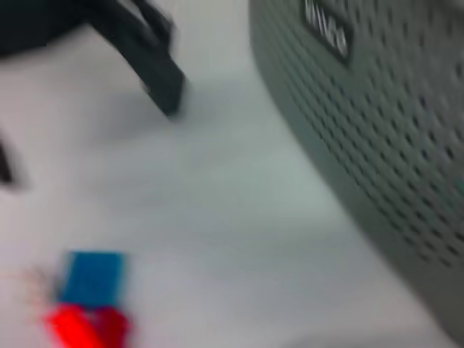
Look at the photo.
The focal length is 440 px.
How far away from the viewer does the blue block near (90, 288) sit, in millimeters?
244
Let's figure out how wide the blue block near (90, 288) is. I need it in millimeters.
29
